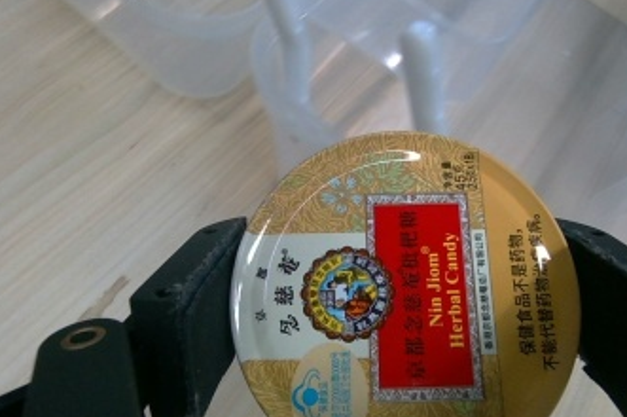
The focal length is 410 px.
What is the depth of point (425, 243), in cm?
8.1
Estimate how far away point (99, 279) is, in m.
0.212
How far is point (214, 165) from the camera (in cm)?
24.5
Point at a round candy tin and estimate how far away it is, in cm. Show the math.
Pixel: (406, 304)
Edge pixels: (233, 288), (576, 288)
Size in the image = 576 − 233 = 343 px
Physical size ≈ 6.7 cm
Depth = focal length × physical size / size in the image = 410 × 6.7 / 343 = 8.0 cm
